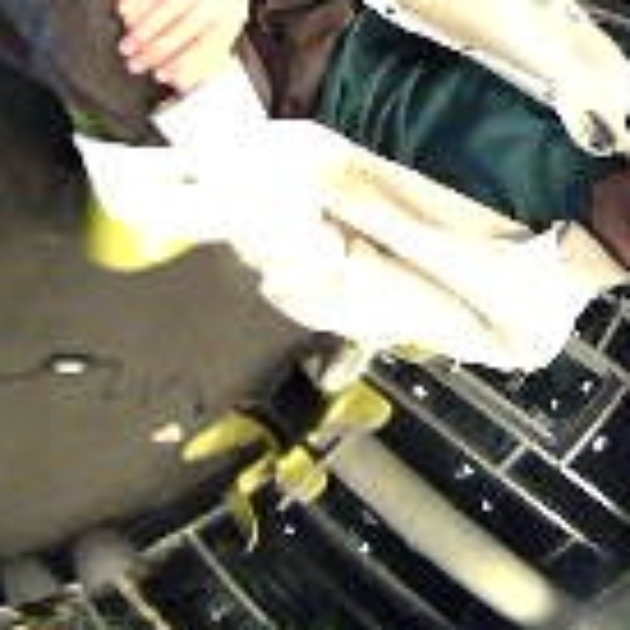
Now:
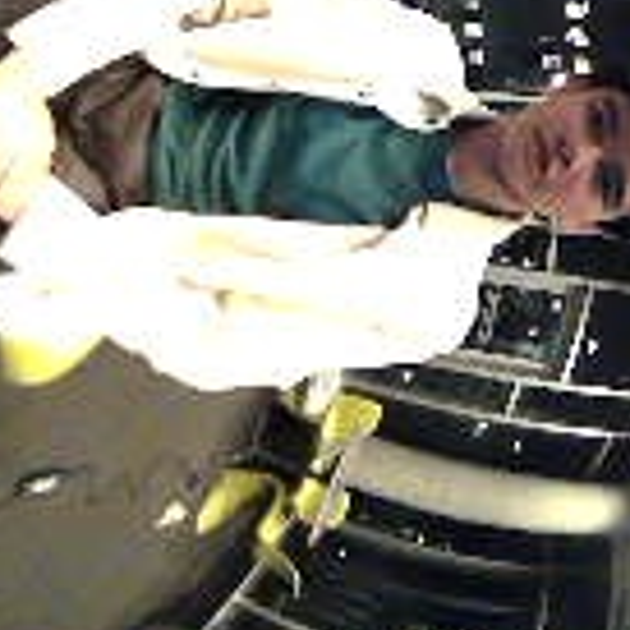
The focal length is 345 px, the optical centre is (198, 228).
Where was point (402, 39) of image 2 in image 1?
[589, 54]
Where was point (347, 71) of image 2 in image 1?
[537, 64]
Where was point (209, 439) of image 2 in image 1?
[231, 376]
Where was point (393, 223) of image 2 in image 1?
[537, 227]
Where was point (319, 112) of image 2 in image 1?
[500, 94]
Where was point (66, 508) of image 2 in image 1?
[80, 396]
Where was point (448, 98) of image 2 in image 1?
[615, 130]
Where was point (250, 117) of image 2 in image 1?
[432, 73]
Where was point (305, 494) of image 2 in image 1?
[291, 461]
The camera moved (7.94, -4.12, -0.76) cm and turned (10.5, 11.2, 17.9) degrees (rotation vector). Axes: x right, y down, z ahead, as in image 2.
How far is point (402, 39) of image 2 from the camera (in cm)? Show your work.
Same point in image 1: (589, 54)
Lens distortion: too large to triangulate
Depth ≈ 33.3 cm
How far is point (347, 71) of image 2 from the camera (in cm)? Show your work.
Same point in image 1: (537, 64)
Lens distortion: too large to triangulate
Depth ≈ 35.6 cm
